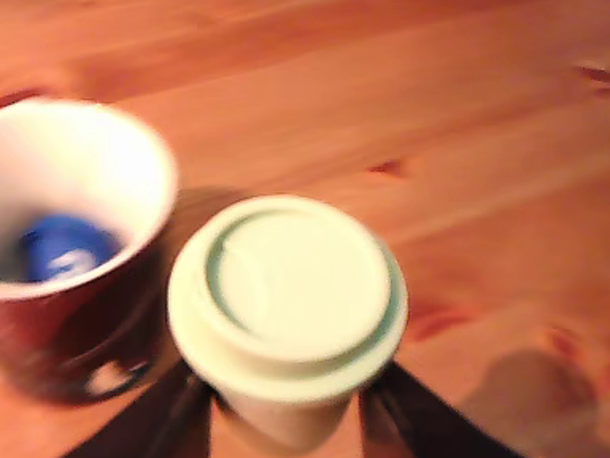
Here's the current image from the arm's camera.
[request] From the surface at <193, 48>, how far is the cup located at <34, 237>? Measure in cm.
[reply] 18.1 cm
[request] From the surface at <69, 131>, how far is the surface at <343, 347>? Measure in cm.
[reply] 18.1 cm
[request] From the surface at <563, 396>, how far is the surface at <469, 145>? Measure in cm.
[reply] 13.7 cm
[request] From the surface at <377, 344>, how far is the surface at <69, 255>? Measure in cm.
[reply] 17.6 cm
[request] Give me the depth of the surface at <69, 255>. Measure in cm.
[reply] 25.1 cm
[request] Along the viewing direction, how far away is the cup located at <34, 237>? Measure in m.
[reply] 0.261 m
